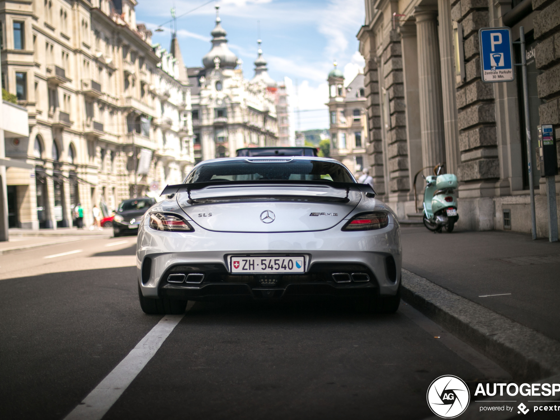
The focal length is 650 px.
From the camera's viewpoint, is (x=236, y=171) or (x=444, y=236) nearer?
(x=236, y=171)

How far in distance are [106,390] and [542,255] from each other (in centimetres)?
630

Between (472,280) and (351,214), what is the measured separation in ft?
7.19

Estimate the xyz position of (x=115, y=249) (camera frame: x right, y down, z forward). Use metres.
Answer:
(-4.04, 0.97, 15.99)

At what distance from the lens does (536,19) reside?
34.7 feet

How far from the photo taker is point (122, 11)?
61.6 m

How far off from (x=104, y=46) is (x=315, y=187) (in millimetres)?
53389

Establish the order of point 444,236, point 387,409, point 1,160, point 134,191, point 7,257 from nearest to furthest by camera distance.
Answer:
point 387,409, point 444,236, point 7,257, point 1,160, point 134,191

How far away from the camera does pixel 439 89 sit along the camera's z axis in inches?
713

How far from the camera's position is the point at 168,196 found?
557cm

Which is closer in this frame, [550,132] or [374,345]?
[374,345]

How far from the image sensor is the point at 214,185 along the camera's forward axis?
541cm

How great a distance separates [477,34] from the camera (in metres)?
13.3

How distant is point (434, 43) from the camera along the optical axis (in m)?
18.0

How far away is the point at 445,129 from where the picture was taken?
15700 millimetres

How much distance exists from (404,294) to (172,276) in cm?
248

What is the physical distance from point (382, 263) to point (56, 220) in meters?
42.0

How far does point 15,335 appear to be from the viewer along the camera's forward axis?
17.1 feet

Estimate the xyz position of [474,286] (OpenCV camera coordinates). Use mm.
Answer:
(1835, 723, 6195)

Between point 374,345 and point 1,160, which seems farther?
point 1,160

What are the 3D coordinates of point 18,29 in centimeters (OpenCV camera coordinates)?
(-1619, -1118, 4033)

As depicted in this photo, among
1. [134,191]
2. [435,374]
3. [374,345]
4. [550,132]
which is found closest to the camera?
[435,374]

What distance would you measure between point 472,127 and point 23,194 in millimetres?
33337
